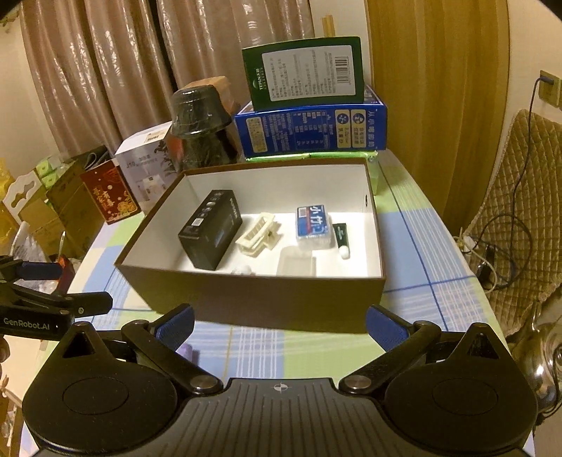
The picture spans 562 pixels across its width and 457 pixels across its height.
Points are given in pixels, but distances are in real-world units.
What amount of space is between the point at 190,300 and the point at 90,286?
0.309m

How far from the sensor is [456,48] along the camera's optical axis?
438 millimetres

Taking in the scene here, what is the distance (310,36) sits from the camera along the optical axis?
1.034 meters

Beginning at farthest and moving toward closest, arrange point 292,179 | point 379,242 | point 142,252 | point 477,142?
point 477,142, point 292,179, point 142,252, point 379,242

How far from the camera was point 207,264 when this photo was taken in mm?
418

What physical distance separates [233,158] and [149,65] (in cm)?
112.9

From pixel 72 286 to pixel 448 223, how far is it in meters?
1.215

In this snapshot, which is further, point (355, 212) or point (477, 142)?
point (477, 142)

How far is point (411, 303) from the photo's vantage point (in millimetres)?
330

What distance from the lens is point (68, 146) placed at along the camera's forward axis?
1307 millimetres

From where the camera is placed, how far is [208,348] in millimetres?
333

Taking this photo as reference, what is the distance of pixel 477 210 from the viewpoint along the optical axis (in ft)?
2.684

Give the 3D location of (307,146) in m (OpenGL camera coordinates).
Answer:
(0.052, 0.179, -0.471)

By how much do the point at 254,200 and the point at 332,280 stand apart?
293mm

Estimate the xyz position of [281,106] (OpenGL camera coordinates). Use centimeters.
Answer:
(0.4, 24.2, -42.8)

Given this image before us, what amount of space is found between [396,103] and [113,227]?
2.675 feet

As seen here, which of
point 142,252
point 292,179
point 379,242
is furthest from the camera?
point 292,179

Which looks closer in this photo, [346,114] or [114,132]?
[346,114]

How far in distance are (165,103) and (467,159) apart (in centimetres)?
147.9

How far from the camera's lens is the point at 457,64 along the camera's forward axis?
1.544ft

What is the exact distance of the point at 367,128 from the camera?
42.2 centimetres

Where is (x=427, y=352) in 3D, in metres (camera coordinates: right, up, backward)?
(0.049, -0.036, -0.071)

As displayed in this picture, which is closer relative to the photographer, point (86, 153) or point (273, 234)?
point (273, 234)
